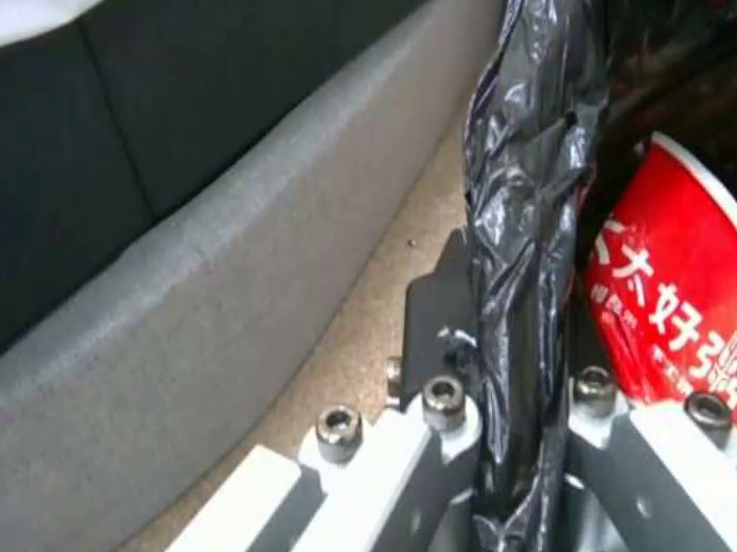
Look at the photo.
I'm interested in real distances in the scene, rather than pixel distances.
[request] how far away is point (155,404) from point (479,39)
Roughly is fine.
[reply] 584mm
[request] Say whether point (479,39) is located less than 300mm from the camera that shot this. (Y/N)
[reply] N
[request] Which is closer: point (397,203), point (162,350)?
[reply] point (162,350)
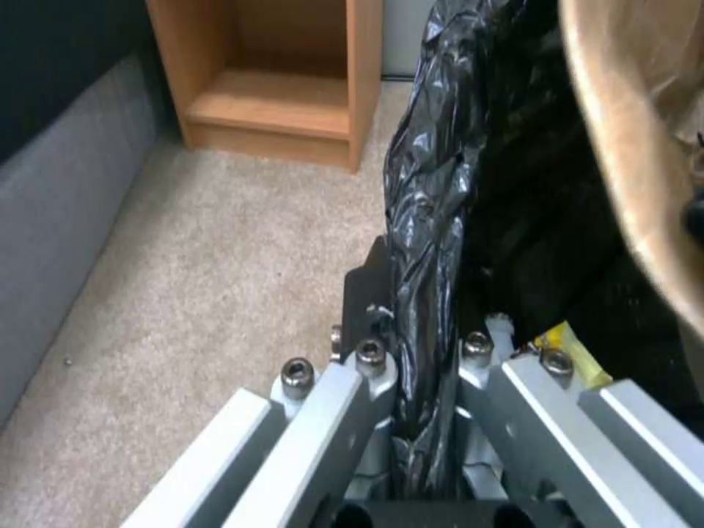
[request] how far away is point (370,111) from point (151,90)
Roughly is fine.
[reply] 463mm
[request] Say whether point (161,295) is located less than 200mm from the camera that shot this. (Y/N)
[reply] N
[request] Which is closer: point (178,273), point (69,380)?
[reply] point (69,380)
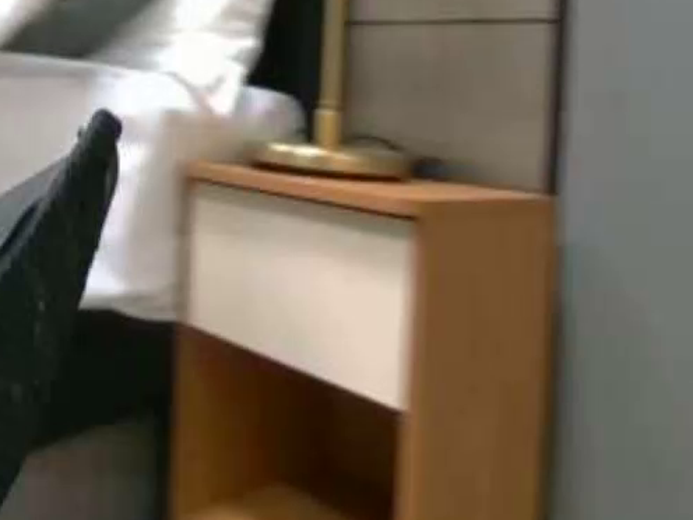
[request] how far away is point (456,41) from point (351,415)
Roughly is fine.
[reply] 460mm
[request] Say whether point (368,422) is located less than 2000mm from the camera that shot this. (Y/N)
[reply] Y
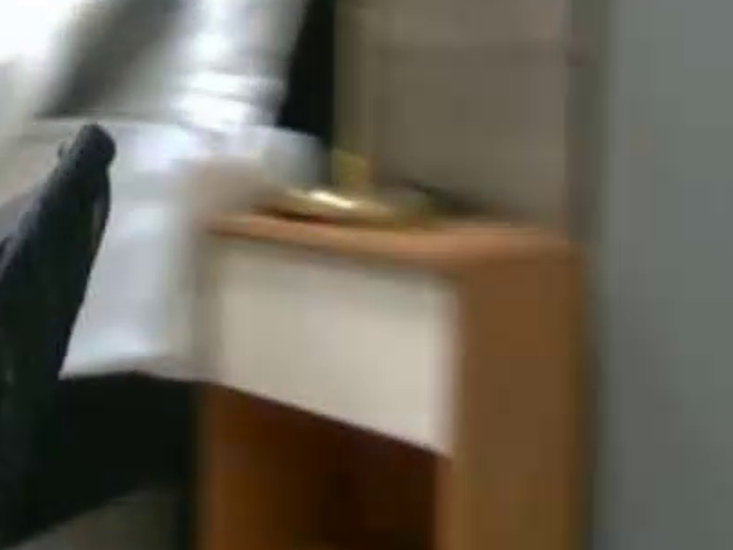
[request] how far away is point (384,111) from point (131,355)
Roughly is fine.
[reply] 498mm
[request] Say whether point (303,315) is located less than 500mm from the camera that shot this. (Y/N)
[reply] N
